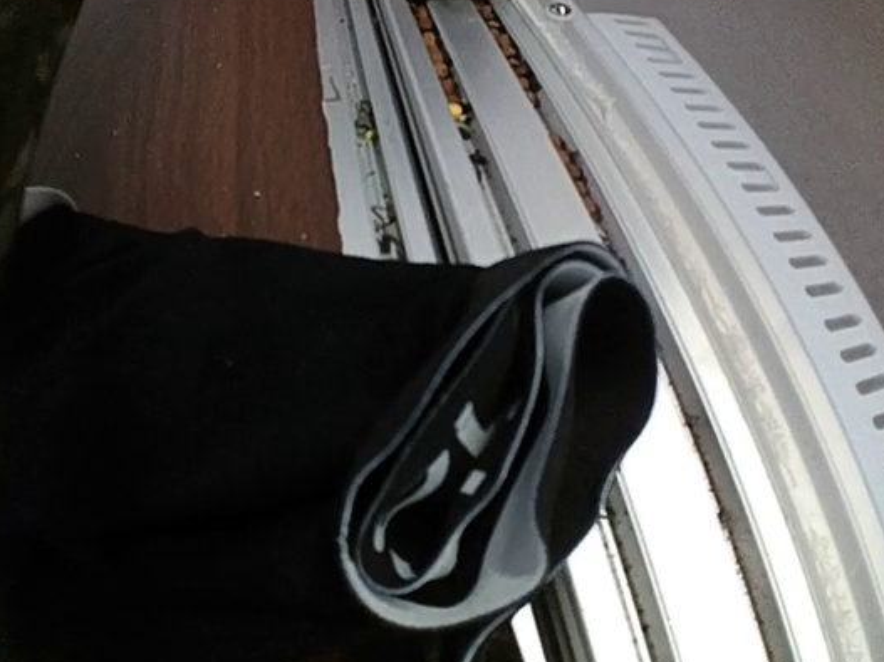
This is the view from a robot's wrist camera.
i need the depth for the grey waistband at column 473, row 475
(Unit: millimetres) ~94 millimeters
Checking alignment with the metal rail at column 708, row 257: does the arm go left or right? Right
The gripper needs to line up with the grey waistband at column 473, row 475; what side-to-side move does that take? (Unit: millimetres) Right by 2 millimeters
How far ahead of the fingertips is the metal rail at column 708, row 257, measured along the gripper's pointing direction? (Unit: millimetres) ~91 millimeters
